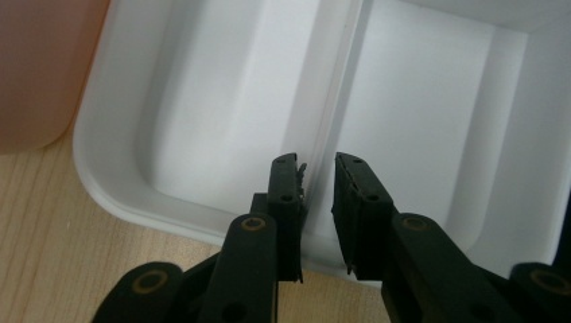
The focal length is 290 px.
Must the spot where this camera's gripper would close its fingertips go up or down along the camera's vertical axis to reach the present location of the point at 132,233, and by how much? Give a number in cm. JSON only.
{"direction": "down", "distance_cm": 2.2}

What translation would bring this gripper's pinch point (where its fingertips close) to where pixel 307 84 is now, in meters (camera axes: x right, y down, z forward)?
(-0.001, -0.038, 0.001)

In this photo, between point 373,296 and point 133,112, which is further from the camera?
point 373,296

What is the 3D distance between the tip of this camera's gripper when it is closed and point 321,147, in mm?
15

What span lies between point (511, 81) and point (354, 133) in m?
0.06

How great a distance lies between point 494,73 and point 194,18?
121 millimetres

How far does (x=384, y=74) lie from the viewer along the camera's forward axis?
0.356 feet

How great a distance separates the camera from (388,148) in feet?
0.35

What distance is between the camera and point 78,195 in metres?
0.12

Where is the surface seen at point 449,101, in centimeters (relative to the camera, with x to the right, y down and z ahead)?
(6.1, -2.3, 10.9)

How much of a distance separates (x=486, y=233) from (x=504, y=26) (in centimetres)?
7.8

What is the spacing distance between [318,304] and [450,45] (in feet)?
0.38

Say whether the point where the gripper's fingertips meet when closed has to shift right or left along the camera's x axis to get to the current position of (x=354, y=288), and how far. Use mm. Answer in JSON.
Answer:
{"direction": "right", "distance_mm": 19}

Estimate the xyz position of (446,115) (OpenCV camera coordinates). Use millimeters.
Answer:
(60, -17, 109)

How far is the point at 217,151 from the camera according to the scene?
0.10 metres

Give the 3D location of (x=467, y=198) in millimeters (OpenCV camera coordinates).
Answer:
(69, 14, 110)

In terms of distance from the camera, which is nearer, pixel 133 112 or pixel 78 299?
pixel 133 112

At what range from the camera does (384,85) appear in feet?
0.35

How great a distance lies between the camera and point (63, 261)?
12.0 cm

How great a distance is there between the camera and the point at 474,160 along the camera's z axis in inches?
4.31

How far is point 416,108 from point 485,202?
1.77 inches

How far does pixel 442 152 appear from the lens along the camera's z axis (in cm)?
10.9

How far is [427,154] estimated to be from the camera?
10.8 cm

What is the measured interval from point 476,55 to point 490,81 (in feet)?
0.04

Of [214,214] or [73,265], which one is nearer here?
[214,214]
